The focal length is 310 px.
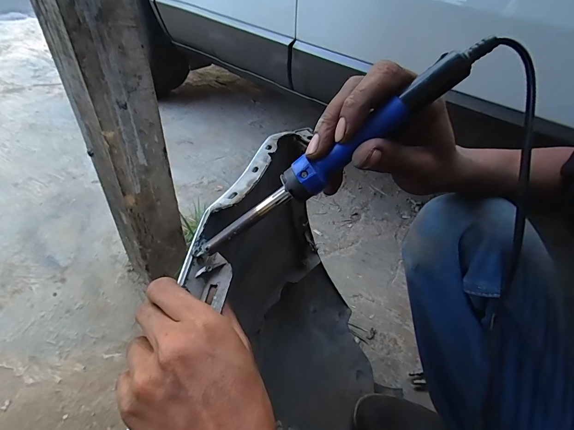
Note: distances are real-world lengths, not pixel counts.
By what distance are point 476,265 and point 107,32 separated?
50.6 cm

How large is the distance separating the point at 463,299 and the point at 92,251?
0.792 metres

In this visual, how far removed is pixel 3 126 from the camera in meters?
1.234

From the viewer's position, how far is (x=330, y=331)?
0.634 meters

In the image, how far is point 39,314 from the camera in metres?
0.656

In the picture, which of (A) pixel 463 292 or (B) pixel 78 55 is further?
(B) pixel 78 55

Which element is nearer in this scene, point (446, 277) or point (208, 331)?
point (208, 331)

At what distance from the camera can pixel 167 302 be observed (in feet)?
0.677

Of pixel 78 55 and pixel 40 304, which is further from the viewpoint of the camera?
pixel 40 304

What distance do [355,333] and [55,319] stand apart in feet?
2.115

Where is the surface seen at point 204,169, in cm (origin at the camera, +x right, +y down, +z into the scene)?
(-27.8, -15.4, 104.7)

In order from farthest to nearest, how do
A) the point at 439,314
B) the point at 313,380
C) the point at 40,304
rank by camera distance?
the point at 40,304 → the point at 313,380 → the point at 439,314

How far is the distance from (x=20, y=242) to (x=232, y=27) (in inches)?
31.81

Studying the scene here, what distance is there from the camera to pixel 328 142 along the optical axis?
0.668 feet

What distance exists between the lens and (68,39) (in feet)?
1.220

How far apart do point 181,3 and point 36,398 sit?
1.108 m

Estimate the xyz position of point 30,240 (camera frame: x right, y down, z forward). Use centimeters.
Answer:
(-64.8, 6.3, 78.2)

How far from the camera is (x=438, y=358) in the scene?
38.3 cm

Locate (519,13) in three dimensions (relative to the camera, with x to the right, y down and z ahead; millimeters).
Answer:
(351, -305, 468)

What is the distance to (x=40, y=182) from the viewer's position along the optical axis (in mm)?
955

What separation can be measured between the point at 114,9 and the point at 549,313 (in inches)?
23.77

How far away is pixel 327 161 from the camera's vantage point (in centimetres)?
20.8

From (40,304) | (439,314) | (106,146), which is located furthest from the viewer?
(40,304)
